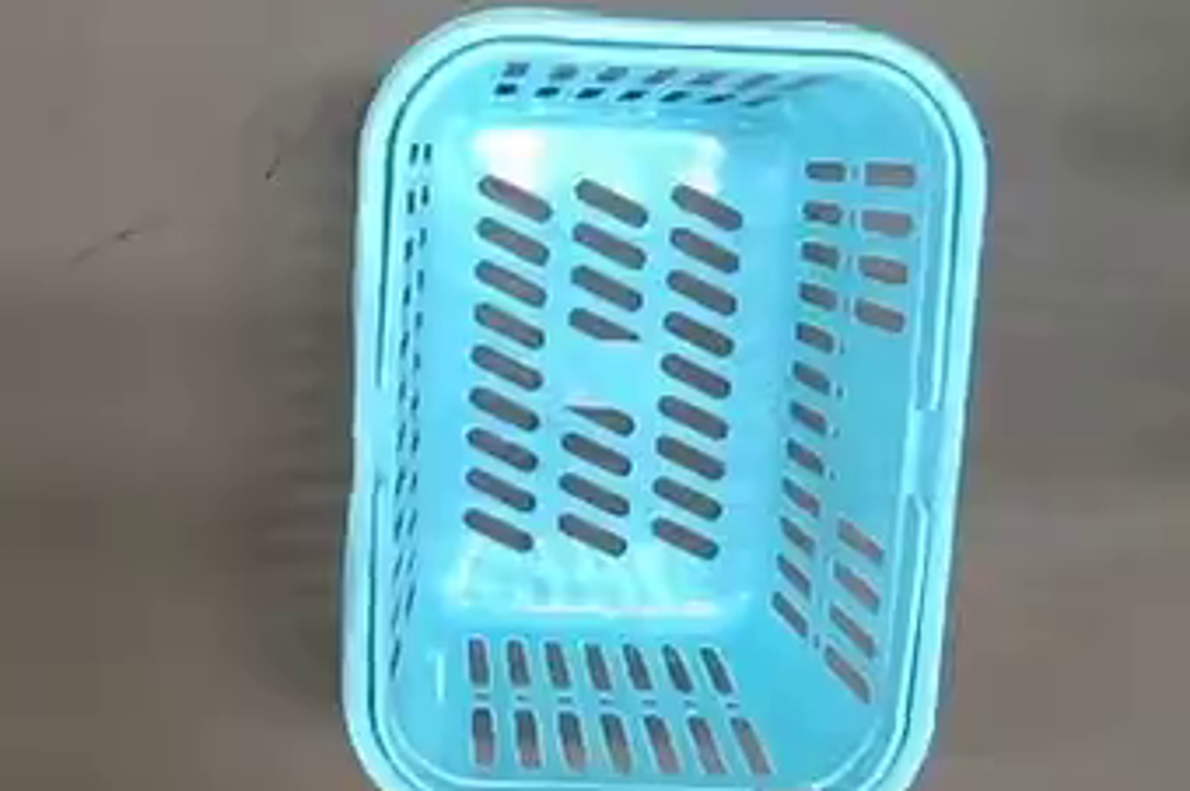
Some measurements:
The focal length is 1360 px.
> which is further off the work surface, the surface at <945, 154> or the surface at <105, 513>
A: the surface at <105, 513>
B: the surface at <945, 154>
B
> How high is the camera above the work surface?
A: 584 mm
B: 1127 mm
A
